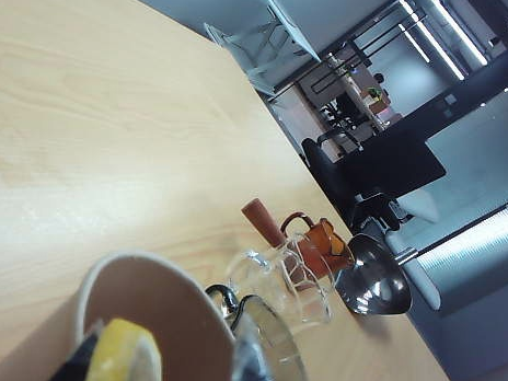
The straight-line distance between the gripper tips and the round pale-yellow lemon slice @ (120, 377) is 13 mm.
